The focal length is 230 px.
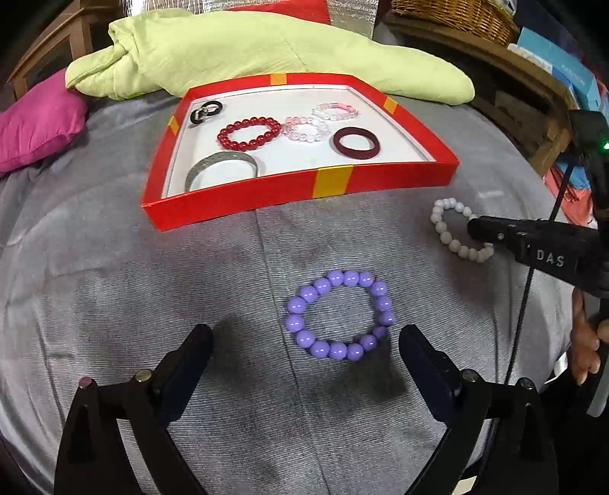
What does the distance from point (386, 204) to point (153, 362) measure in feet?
0.627

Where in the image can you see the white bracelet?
(441, 228)

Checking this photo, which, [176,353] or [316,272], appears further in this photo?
[316,272]

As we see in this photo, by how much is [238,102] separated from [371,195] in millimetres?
239

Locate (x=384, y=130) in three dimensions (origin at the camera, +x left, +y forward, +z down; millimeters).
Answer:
(-93, 228, -151)

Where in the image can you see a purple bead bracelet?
(337, 277)

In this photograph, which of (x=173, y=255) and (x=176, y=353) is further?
(x=173, y=255)

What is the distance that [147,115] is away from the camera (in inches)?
11.46

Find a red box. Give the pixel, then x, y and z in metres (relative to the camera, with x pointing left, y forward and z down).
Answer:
(331, 182), at (-0.019, 0.157, -0.055)

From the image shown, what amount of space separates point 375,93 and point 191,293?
1.089 feet

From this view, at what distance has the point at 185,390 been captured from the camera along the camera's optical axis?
7.4cm

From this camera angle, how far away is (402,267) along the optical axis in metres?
0.141

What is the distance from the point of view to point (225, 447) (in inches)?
3.43

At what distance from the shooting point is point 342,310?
0.126m

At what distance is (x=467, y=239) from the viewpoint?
157mm

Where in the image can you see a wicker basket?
[456, 15]

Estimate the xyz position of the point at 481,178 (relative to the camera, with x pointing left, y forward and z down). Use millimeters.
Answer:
(-221, 214, -103)

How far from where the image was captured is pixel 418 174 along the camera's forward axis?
0.168 meters

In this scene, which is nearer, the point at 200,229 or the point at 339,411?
the point at 339,411

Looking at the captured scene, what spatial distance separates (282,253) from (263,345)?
2.23 inches

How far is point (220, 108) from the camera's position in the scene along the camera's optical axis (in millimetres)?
246
